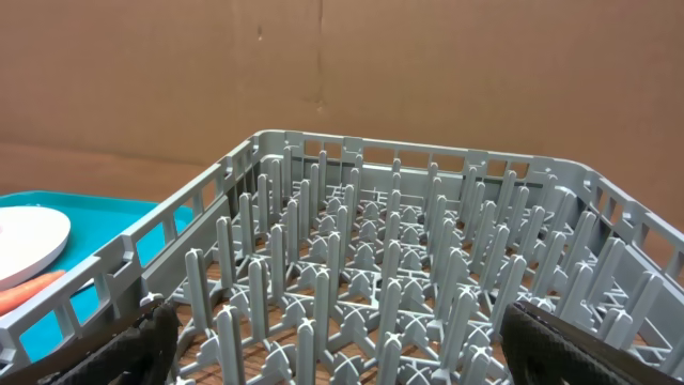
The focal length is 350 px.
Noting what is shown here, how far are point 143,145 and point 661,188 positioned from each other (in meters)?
0.907

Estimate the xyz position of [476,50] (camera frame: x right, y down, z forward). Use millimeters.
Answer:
(203, -208, 511)

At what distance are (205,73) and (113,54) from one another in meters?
0.179

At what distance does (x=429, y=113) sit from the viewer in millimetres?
558

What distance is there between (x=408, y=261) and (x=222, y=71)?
1.450ft

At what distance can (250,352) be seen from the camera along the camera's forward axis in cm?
28.8

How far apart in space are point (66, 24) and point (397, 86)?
1.947ft

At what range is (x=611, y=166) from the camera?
1.773 feet

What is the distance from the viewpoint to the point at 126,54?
0.611 m

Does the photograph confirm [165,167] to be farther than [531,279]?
Yes

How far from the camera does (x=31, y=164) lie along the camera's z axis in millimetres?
635

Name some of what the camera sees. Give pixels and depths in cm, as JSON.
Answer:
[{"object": "flat brown cardboard-like wall", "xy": [482, 74], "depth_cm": 52.2}]

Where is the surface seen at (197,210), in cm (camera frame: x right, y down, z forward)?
(-14.7, 2.0, 35.9)

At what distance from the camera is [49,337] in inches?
11.51

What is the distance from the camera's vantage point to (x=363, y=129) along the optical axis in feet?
1.925

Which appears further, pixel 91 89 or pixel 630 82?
pixel 91 89

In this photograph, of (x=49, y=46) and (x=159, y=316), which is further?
(x=49, y=46)

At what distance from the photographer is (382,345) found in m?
0.287
